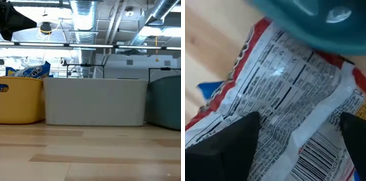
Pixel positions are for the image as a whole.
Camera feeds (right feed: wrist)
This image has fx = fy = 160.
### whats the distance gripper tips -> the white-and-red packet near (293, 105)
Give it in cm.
1.1 centimetres

